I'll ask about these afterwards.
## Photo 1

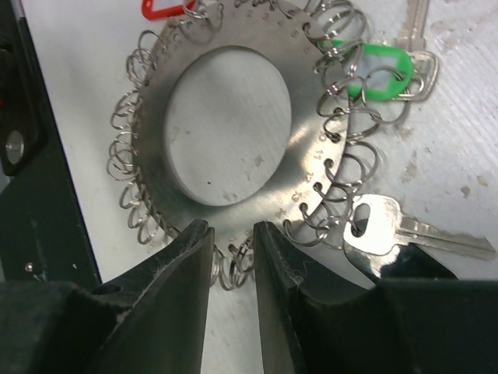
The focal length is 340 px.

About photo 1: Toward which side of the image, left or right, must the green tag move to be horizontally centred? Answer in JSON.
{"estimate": "left"}
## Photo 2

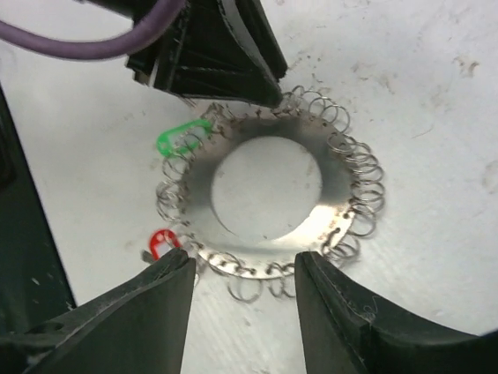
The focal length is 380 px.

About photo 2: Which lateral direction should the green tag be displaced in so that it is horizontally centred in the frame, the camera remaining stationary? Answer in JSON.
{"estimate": "right"}
